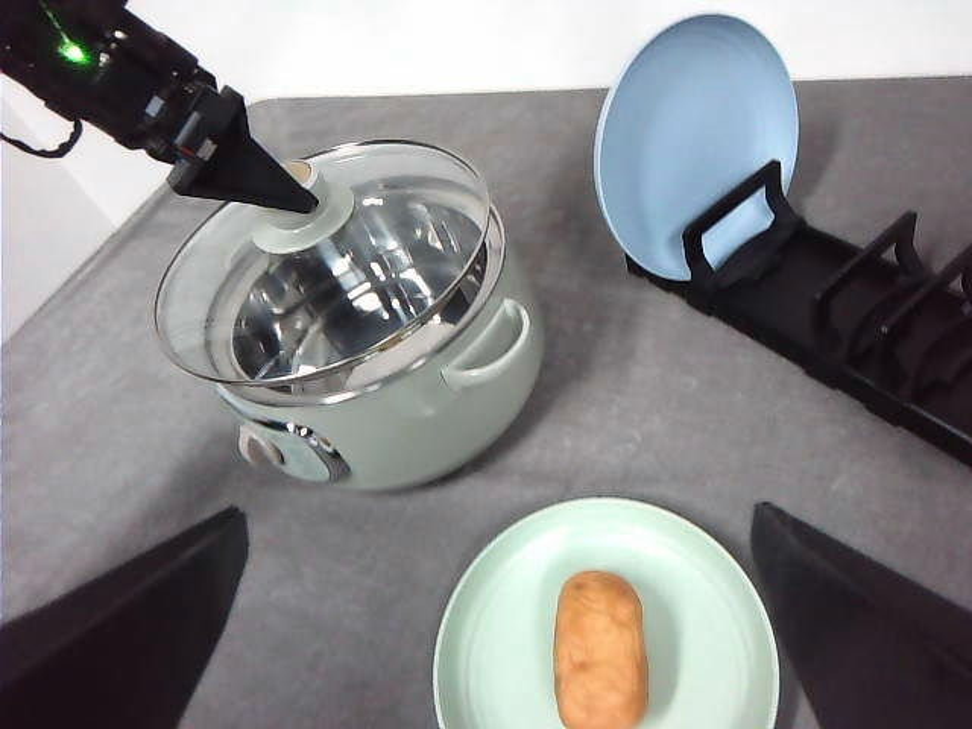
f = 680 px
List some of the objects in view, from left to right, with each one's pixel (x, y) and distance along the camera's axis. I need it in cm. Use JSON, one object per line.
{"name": "light green electric pot", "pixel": [231, 254], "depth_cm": 52.2}
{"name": "brown bread roll", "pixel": [600, 653], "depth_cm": 37.3}
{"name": "blue plate", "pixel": [708, 102], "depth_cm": 54.7}
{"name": "light green plate", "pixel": [710, 640], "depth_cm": 40.6}
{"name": "black dish rack", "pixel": [874, 324], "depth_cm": 49.8}

